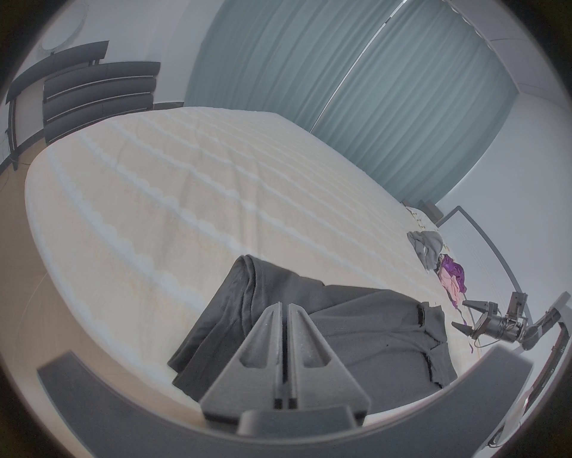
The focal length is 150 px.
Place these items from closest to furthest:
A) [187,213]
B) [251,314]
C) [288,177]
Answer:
[251,314] < [187,213] < [288,177]

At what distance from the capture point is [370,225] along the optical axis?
433 millimetres

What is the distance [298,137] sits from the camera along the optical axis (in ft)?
2.506

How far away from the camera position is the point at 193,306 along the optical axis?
118mm

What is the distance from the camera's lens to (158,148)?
213 millimetres

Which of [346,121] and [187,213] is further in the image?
[346,121]

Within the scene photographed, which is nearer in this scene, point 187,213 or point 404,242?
point 187,213

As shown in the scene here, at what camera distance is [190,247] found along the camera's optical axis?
15.0 centimetres

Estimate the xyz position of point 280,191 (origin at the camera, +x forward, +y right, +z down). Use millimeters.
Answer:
(304, -11, -75)

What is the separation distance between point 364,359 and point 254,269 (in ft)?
0.554

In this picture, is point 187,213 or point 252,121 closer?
point 187,213

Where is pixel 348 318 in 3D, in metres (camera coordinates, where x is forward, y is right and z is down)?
(0.168, 0.077, 0.112)

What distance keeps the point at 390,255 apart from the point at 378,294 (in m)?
0.223

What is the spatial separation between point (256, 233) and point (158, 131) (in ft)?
1.067

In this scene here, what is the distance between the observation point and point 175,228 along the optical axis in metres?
0.152

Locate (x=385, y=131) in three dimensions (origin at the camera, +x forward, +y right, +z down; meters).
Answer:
(1.185, 0.962, -0.944)

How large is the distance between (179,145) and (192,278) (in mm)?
269

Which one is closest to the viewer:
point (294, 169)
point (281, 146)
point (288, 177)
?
point (288, 177)

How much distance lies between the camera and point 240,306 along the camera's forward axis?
0.413ft

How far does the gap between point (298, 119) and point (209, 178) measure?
4.927 feet

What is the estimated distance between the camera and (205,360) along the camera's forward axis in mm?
84

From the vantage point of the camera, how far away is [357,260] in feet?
0.936

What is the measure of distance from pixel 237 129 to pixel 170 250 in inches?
17.82
